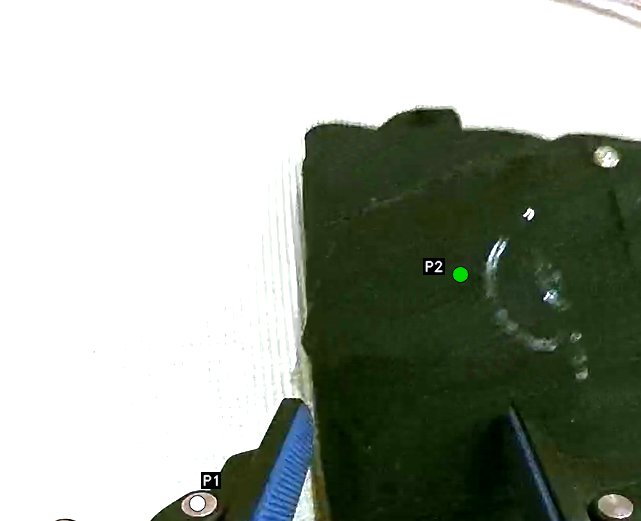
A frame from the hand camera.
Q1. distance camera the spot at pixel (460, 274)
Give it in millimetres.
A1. 152

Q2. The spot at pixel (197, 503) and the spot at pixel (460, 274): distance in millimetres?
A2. 108

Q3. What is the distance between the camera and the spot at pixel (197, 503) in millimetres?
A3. 76

